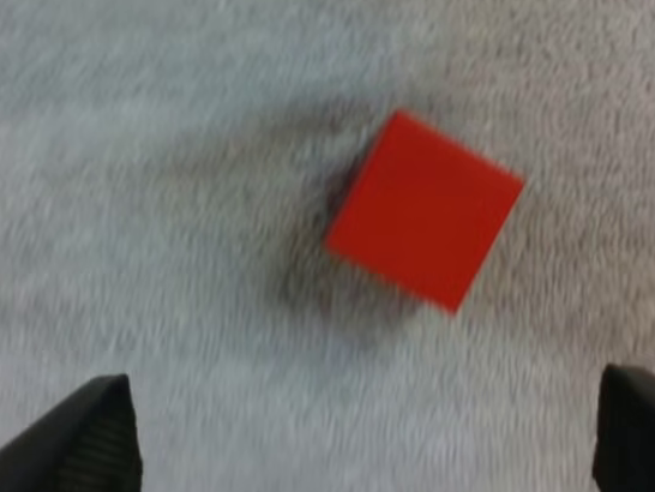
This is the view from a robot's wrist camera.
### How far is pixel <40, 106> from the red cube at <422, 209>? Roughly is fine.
about 12cm

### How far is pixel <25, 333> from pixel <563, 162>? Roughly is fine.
about 17cm

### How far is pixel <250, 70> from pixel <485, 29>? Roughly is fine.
about 7cm

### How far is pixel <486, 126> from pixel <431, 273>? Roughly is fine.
about 6cm

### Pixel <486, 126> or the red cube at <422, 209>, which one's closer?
the red cube at <422, 209>

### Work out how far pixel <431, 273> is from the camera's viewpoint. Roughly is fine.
about 19cm

